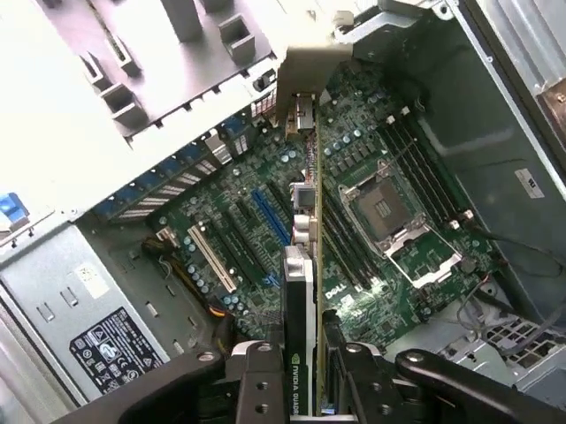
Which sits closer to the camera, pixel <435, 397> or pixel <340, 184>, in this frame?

pixel <435, 397>

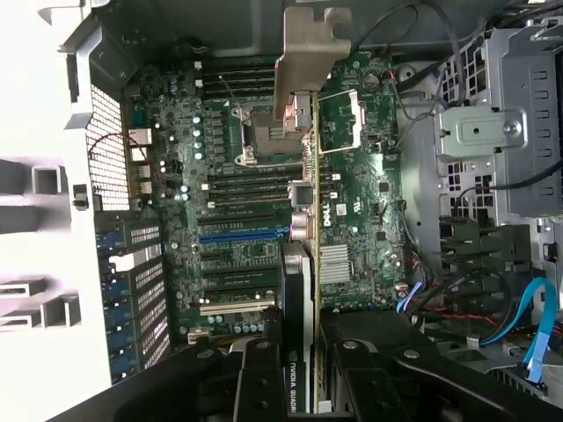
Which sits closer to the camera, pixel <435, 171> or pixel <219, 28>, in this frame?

pixel <219, 28>

